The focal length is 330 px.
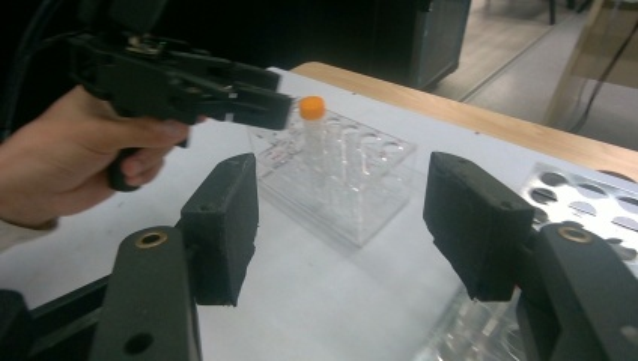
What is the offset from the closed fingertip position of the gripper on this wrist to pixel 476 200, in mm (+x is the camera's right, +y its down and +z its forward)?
(29, -2, -35)

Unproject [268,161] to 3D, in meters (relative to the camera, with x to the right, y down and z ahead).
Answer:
(-0.055, -0.020, 0.359)

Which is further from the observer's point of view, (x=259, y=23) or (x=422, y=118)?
(x=259, y=23)

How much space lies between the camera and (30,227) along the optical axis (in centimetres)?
22.5

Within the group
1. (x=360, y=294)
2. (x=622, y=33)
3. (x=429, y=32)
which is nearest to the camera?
(x=360, y=294)

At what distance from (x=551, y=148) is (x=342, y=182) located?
0.326 meters

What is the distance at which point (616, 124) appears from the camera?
5.211 ft

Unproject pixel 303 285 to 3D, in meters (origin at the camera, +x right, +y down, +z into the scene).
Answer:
(-0.013, 0.089, 0.277)

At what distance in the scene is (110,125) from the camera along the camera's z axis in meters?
0.201

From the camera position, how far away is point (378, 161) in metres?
0.282

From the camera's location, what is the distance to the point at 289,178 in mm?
347

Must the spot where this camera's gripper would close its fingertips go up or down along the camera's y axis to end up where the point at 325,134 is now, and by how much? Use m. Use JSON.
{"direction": "up", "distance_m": 0.045}

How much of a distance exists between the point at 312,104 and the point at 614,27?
1414 mm

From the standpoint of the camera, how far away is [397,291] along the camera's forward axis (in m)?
0.267

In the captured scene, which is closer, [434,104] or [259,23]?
[434,104]

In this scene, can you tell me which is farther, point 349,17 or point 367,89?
point 349,17

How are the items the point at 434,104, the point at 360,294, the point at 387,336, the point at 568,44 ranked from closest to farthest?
the point at 387,336
the point at 360,294
the point at 434,104
the point at 568,44

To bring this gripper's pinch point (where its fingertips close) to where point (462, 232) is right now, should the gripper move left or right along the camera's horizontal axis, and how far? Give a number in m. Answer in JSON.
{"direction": "right", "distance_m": 0.028}

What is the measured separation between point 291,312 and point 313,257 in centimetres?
5.4

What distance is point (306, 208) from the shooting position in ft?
1.132

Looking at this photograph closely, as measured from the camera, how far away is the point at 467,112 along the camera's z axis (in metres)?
0.503

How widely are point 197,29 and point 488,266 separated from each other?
1.179 metres

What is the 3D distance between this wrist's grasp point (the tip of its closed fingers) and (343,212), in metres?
0.195

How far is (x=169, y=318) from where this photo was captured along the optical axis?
0.165 ft

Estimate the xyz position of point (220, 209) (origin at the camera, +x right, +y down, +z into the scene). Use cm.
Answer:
(-2.2, 0.6, 7.2)

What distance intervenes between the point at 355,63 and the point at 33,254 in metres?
1.392

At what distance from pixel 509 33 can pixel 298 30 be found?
87.17 inches
